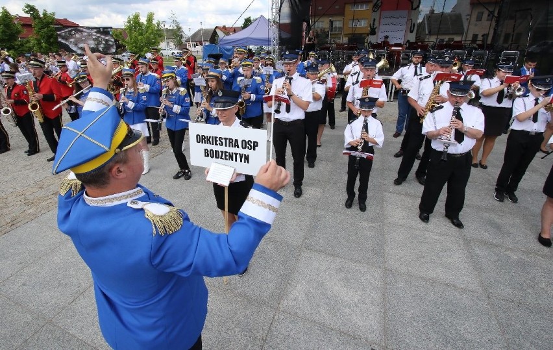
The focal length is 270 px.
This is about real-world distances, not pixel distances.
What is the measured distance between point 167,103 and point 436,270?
17.9ft

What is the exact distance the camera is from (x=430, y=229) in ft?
14.3

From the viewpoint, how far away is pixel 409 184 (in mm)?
5816

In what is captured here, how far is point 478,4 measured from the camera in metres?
19.3

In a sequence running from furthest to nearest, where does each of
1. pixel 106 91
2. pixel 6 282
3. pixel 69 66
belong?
pixel 69 66 → pixel 6 282 → pixel 106 91

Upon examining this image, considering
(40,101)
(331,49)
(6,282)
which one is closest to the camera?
(6,282)

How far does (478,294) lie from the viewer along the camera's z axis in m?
3.18

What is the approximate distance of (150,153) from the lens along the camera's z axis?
7.75 metres

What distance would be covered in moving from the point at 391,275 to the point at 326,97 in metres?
5.84

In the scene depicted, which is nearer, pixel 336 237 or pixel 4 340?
pixel 4 340

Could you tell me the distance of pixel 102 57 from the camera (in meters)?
2.76

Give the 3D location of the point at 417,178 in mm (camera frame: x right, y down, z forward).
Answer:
(3074, 71, 5988)

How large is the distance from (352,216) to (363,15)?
2650 cm

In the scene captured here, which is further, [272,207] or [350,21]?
[350,21]

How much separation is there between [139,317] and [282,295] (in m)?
1.99

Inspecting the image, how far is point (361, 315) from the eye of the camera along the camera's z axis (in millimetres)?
2928

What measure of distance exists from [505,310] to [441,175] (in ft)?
6.35

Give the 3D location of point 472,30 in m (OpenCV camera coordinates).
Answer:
(14.41, -10.61, 20.16)

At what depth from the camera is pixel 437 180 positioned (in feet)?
14.1

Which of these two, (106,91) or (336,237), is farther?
(336,237)

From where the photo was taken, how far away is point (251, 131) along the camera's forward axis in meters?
2.36

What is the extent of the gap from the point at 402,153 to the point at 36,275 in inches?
298

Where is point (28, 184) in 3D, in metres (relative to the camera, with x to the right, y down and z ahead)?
(-5.54, 0.20, 6.11)
